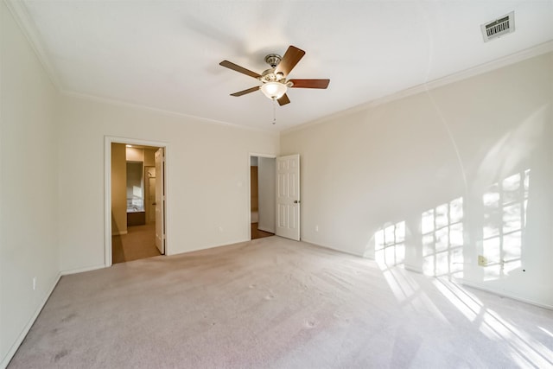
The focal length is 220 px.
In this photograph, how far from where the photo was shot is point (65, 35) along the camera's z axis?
6.75 feet

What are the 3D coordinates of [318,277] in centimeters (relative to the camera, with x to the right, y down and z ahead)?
(59, 131, 310)

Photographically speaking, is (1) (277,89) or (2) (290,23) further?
(1) (277,89)

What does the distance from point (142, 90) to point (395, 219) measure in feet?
14.1

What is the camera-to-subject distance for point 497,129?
8.53ft

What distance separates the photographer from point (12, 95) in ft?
5.79

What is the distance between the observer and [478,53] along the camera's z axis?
2414mm

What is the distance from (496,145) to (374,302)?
2.31 metres

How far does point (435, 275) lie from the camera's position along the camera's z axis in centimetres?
310

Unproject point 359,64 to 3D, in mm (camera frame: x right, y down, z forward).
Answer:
(960, -1397, 2580)

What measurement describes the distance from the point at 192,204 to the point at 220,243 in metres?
1.05

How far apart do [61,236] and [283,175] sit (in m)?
4.12

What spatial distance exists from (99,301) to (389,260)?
13.0 ft

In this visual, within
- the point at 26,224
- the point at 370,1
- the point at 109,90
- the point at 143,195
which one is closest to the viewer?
the point at 370,1

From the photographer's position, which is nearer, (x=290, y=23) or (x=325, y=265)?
(x=290, y=23)

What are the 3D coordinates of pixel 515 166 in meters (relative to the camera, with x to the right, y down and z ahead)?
(2.68, -0.20, 2.48)

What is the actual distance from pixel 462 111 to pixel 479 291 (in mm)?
2240

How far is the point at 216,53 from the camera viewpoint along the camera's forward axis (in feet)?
7.63

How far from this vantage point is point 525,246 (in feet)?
7.98

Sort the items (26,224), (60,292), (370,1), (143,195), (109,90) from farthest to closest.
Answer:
(143,195) → (109,90) → (60,292) → (26,224) → (370,1)

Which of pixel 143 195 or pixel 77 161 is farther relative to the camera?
pixel 143 195

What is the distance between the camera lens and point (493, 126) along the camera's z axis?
2.62 m

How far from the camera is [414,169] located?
10.9 feet
